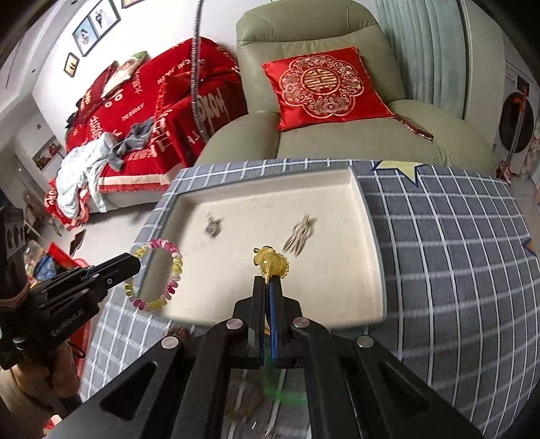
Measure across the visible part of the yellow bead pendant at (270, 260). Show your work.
Real size ~ 1.9 cm
Edge pixels: (266, 245), (274, 275)
Size in the image = sqrt((274 - 266)**2 + (275 - 245)**2) = 31 px
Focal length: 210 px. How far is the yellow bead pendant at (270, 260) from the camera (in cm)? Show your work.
Depth = focal length * real size / size in the image = 210 * 1.9 / 31 = 12.9 cm
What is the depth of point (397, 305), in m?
0.177
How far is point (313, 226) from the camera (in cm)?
26.2
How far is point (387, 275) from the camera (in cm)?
20.0
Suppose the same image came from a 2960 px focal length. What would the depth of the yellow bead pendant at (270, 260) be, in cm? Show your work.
Depth = focal length * real size / size in the image = 2960 * 1.9 / 31 = 181.4 cm
